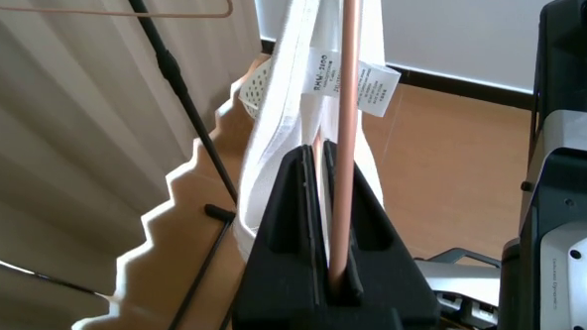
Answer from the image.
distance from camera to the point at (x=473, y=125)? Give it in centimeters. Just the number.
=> 139.4
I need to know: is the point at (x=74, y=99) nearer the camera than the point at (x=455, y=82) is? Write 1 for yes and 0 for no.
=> 1
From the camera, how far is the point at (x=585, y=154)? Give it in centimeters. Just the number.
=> 33.0
